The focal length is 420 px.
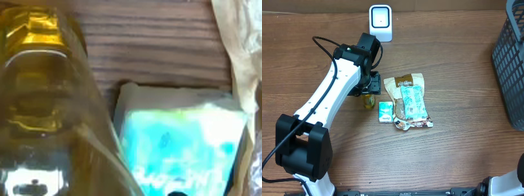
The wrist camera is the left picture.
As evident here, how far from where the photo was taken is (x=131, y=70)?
20.0cm

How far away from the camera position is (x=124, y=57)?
197mm

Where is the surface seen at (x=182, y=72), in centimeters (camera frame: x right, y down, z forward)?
(2.3, -1.2, 20.7)

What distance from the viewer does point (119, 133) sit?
0.186 m

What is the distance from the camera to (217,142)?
0.626ft

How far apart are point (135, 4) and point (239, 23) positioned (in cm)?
4.2

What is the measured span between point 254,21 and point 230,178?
7.5 centimetres

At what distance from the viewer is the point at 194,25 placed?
0.648 feet

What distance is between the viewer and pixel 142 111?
0.590 feet

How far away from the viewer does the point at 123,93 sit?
0.193 meters

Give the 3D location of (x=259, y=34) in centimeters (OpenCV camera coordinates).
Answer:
(4.8, -2.5, 17.7)

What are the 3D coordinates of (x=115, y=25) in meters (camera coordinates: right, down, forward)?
(-0.007, -0.032, 0.189)

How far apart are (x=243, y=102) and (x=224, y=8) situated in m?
0.045

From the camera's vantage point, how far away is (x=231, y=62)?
203mm

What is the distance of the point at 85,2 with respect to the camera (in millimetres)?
182
